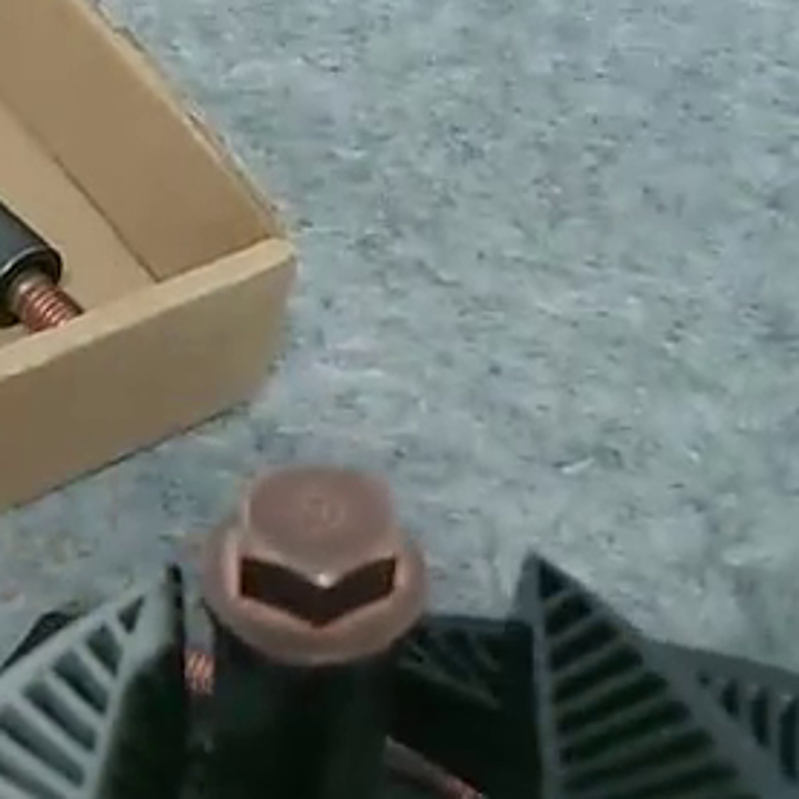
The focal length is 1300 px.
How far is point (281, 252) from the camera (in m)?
0.214
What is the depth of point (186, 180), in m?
0.244
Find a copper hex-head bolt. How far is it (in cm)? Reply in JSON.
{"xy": [312, 566], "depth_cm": 10.7}
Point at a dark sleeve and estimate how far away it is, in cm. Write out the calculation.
Pixel: (289, 736)
Endpoints: (215, 630), (394, 677)
Size in pixels = √((394 - 215)² + (677 - 630)²) = 185 px
Real size ≈ 1.6 cm
Depth = focal length · real size / size in pixels = 1300 · 1.6 / 185 = 11.2 cm
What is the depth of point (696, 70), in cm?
32.7
